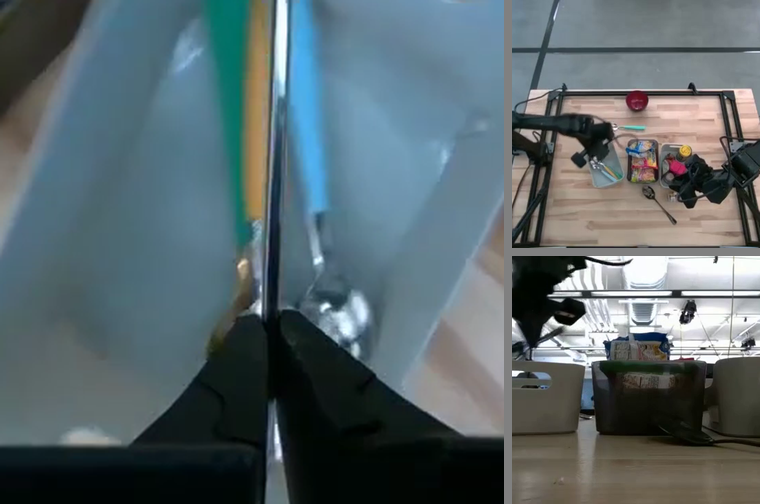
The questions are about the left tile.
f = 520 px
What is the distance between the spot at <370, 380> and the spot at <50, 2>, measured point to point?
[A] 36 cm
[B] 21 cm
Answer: B
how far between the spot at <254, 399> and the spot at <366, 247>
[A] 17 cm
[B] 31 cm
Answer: A
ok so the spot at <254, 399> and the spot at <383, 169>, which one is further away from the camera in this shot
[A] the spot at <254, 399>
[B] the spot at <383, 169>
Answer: B
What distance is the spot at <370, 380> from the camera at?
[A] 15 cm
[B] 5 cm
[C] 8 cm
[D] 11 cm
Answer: C
